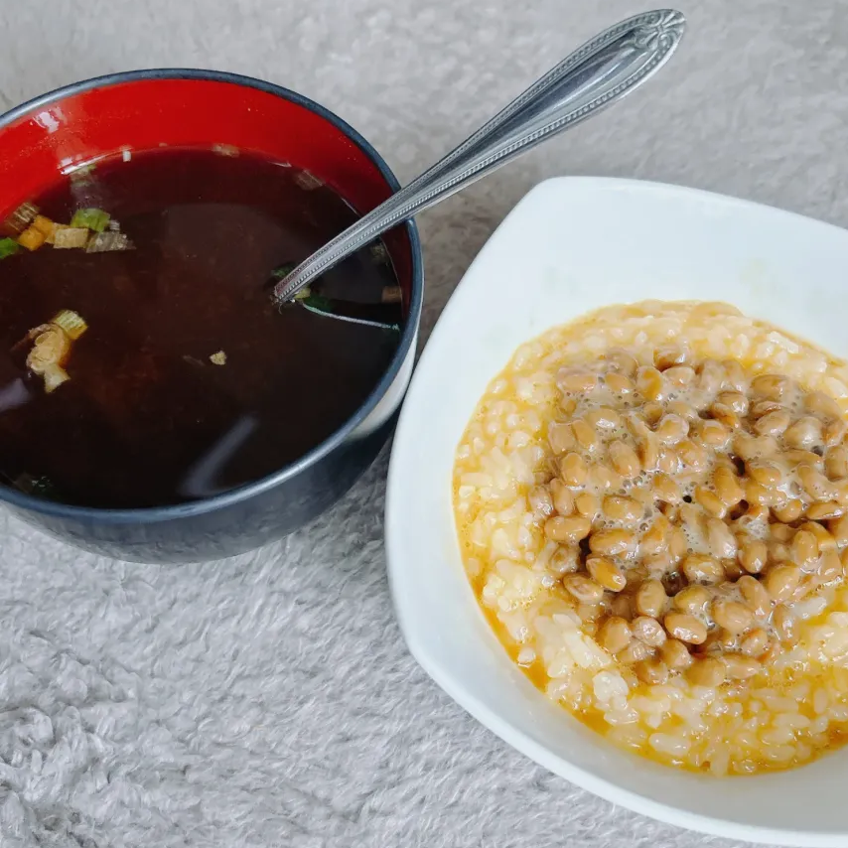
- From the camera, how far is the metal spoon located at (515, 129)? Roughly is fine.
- Close to 34 centimetres.
